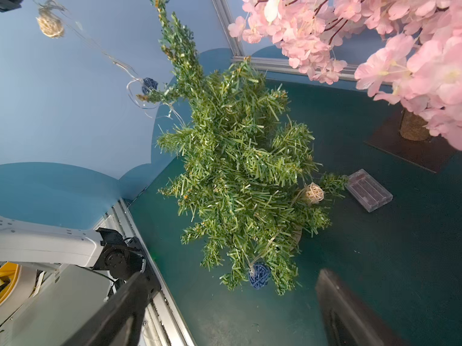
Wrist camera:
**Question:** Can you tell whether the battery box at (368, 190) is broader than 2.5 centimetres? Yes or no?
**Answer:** yes

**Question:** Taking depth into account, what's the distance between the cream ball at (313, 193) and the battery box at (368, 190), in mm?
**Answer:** 212 millimetres

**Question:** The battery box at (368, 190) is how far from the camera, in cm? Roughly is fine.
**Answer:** 43 centimetres

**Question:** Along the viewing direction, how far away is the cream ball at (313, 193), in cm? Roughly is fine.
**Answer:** 30 centimetres

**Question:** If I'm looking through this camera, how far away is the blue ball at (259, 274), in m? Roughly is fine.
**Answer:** 0.29 metres

